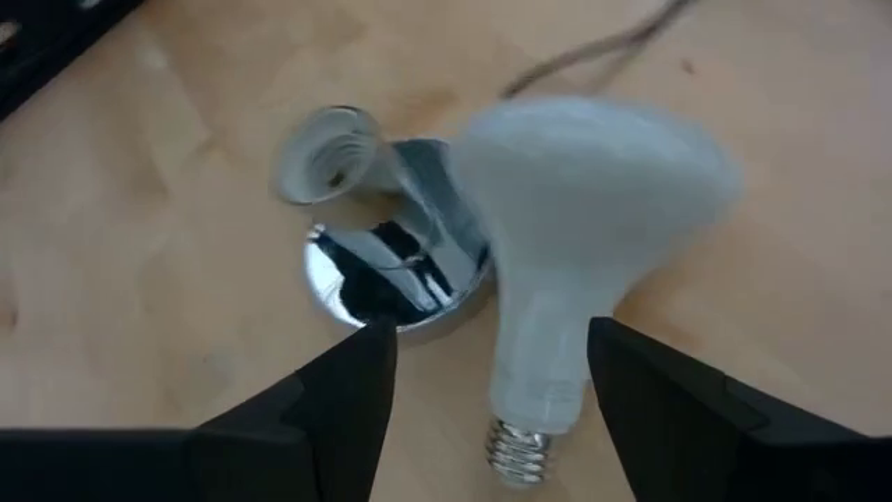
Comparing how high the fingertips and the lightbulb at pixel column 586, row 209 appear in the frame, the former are lower.
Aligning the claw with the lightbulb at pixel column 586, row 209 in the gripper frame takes 2.8cm to the right and 2.2cm up.
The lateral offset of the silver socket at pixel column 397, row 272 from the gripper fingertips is 3.3cm to the left.
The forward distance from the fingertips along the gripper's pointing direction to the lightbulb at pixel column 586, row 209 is 2.9cm.
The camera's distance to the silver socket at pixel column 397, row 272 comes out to 19.3cm.
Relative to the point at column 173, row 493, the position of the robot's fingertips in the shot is higher.
